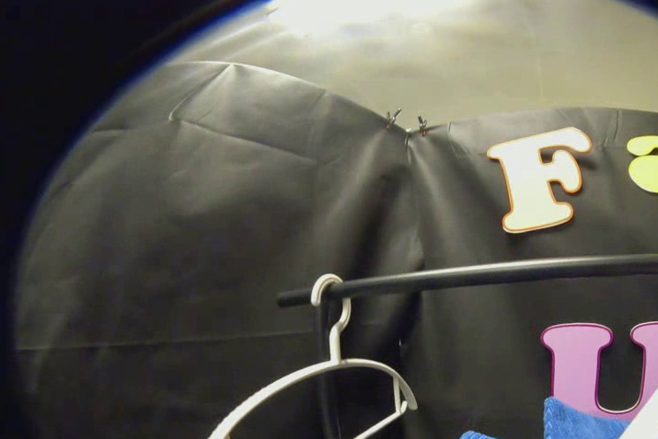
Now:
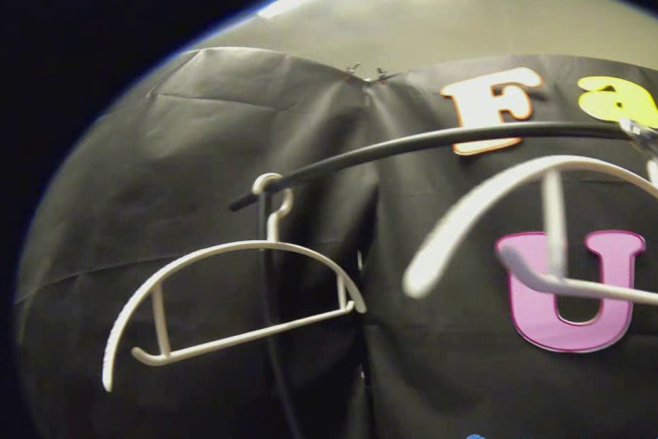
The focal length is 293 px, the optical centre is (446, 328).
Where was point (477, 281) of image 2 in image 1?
[518, 368]
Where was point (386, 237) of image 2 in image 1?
[431, 324]
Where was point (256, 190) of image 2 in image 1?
[314, 297]
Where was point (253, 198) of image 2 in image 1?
[307, 301]
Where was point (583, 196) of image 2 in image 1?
[631, 284]
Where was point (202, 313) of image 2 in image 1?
hidden
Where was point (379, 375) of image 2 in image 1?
out of view
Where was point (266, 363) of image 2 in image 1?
out of view
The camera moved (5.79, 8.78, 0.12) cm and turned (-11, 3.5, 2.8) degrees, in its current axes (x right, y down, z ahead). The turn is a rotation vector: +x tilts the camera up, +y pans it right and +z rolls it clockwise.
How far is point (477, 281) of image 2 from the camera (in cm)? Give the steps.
Match in image 1: (518, 368)
Lens distortion: too large to triangulate
Estimated depth: about 61.2 cm
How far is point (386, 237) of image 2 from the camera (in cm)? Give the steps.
Match in image 1: (431, 324)
Lens distortion: too large to triangulate
Estimated depth: about 64.9 cm
